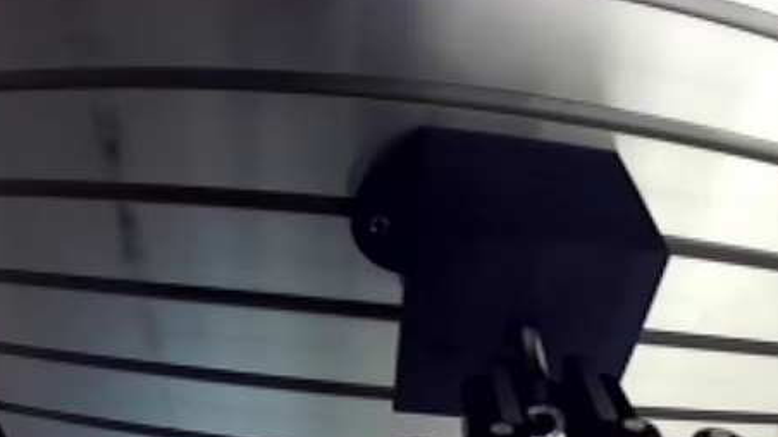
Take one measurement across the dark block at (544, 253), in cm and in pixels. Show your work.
Physical size ≈ 7.7 cm
Edge pixels: (403, 277), (660, 235)
Size in the image = √((660 - 403)² + (277 - 235)²) = 260 px
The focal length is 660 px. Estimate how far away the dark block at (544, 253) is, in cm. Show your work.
Distance from the camera = focal length · physical size / size in the image = 660 · 7.7 / 260 = 19.5 cm
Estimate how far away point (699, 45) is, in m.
0.20
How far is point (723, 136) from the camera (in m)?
0.23
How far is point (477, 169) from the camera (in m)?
0.20
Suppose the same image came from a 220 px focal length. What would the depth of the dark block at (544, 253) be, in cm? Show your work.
Distance from the camera = focal length · physical size / size in the image = 220 · 7.7 / 260 = 6.5 cm
